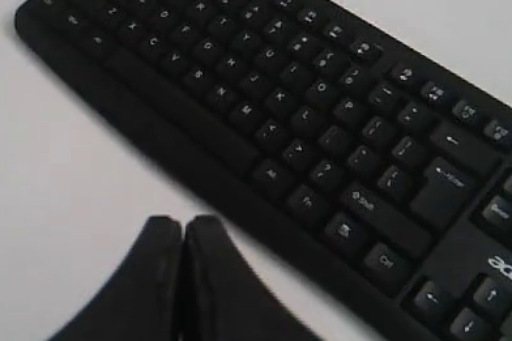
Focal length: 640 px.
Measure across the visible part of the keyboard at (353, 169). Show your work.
True span ≈ 14.3 cm
Endpoints: (285, 257), (437, 63)
Span in the image = √((437 - 285)² + (257 - 63)²) = 246 px
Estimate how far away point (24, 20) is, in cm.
42.8
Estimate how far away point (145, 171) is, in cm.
37.8
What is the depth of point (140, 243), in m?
0.102
